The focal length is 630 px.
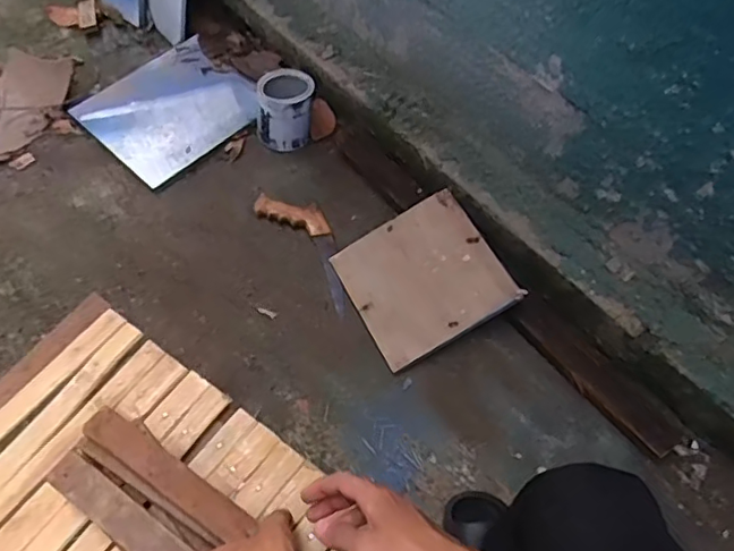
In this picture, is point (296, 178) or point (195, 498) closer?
point (195, 498)

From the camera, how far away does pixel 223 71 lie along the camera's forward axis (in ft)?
4.47

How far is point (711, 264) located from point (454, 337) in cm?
39.3

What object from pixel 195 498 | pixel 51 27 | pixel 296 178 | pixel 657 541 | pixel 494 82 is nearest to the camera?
pixel 657 541

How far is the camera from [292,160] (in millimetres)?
1277

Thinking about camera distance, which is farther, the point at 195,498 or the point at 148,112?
the point at 148,112

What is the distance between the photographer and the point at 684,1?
0.67 m

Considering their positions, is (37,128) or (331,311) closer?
(331,311)

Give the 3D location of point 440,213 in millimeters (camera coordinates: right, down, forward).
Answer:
(128, -108, 1105)

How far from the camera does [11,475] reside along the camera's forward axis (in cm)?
58.8

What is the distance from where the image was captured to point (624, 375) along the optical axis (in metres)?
1.03

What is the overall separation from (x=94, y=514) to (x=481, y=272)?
70.2 cm

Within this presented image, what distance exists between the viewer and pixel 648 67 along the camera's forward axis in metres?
0.77

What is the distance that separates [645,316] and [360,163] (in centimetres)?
58.5

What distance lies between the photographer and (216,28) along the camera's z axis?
1.48 meters

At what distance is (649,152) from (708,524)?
56.9 cm

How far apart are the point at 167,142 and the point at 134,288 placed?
331 millimetres

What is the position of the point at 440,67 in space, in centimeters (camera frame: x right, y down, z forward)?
(12.7, -36.1, 109.8)

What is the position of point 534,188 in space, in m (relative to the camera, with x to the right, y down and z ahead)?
(0.283, -0.147, 1.073)

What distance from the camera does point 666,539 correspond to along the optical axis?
0.46 metres

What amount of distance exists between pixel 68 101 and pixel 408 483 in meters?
1.06

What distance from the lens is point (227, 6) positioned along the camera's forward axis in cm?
146.3

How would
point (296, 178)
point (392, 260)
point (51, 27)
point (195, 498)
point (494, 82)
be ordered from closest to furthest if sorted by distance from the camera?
point (195, 498), point (494, 82), point (392, 260), point (296, 178), point (51, 27)
